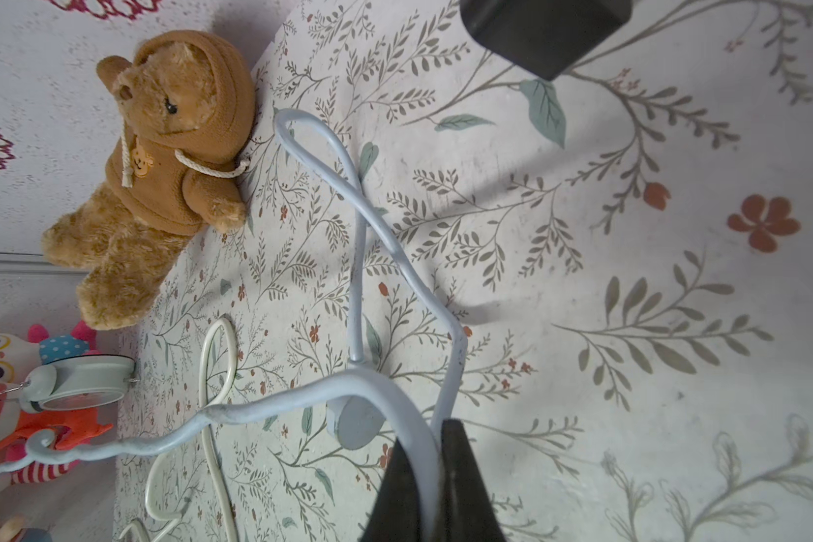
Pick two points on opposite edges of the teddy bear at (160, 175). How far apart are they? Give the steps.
Physical size: about 30.5 cm
Edges: (111, 329), (206, 33)
Apparent size = sqrt((206 - 111)^2 + (329 - 33)^2) = 311 px
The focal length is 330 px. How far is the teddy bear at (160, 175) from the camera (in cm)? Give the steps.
Distance = focal length * physical size / apparent size = 330 * 30.5 / 311 = 32.4 cm
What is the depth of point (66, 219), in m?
0.379
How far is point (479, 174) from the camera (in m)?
0.179
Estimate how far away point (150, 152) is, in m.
0.334
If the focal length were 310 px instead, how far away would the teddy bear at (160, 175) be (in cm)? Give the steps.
Distance = focal length * physical size / apparent size = 310 * 30.5 / 311 = 30.4 cm
